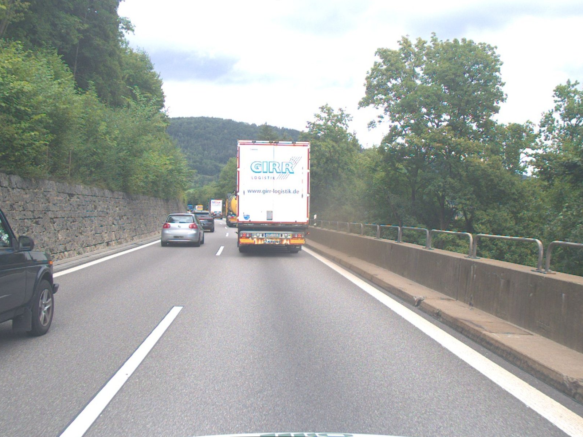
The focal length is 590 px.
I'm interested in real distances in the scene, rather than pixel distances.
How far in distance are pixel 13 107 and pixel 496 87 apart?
23.1 m

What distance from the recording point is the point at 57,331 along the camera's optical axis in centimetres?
743

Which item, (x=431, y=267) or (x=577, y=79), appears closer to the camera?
(x=431, y=267)

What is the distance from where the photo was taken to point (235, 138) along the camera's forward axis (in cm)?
1976

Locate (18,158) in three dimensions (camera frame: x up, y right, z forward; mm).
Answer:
(1558, -7483, 15949)

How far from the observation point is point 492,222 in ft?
95.7

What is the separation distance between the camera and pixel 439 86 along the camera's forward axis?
97.7 feet

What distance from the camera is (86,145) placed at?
23242mm

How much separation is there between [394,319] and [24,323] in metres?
4.96

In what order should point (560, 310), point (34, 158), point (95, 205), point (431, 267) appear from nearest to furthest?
point (560, 310) < point (431, 267) < point (34, 158) < point (95, 205)

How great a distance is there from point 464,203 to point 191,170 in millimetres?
38834

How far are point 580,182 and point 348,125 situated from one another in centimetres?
3923

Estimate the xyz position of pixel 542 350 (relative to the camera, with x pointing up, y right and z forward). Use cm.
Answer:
(-131, 261, 620)

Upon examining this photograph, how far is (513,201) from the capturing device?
1173 inches

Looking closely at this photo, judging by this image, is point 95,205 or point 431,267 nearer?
point 431,267

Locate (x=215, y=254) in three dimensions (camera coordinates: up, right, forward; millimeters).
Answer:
(-1261, -2805, 21666)

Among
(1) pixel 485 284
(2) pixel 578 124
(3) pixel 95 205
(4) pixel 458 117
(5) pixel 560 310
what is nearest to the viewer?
(5) pixel 560 310

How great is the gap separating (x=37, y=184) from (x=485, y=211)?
20.4 meters

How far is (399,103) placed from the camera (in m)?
31.2

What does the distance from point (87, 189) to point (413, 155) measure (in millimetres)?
17843

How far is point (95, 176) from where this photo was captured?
24.4 meters

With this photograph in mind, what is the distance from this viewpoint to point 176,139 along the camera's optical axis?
4939 cm
